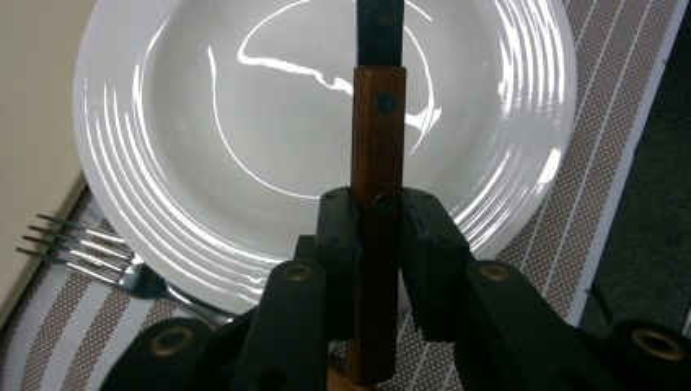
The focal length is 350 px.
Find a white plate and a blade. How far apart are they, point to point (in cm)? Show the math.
White plate: pixel (212, 79), depth ≈ 17.7 cm
Blade: pixel (375, 25), depth ≈ 8.3 cm
Difference across the image ≈ 7.6 cm
Depth difference = 17.7 − 8.3 = 9.4 cm
Straight-line distance = √(difference across the image² + depth difference²) = √(7.6² + 9.4²) = 12.1 cm
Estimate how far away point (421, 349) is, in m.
0.157
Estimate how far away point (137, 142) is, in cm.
15.2
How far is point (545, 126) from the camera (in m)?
0.137
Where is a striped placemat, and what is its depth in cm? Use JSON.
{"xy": [75, 321], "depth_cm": 16.9}
